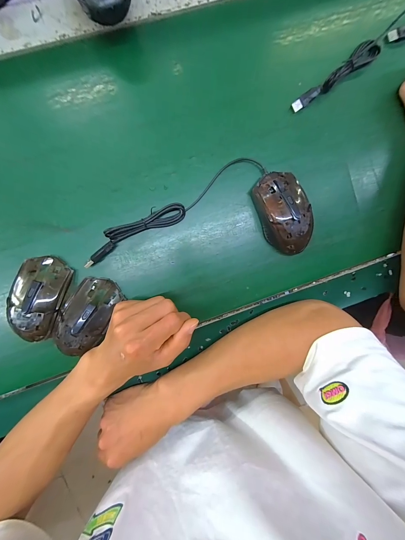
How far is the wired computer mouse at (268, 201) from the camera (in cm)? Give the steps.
Edge pixels: (103, 232), (313, 219)
Physical span: about 27.3 cm
Span in pixels = sqrt((313 - 103)^2 + (232 - 219)^2) = 210 px
Focal length: about 220 px
Distance from the camera = focal length * physical span / span in pixels = 220 * 27.3 / 210 = 28.6 cm
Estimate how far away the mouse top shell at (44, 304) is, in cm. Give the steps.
Edge pixels: (52, 255), (20, 337)
Physical span: about 11.1 cm
Span in pixels = sqrt((52 - 20)^2 + (337 - 255)^2) = 88 px
Distance from the camera = focal length * physical span / span in pixels = 220 * 11.1 / 88 = 27.8 cm
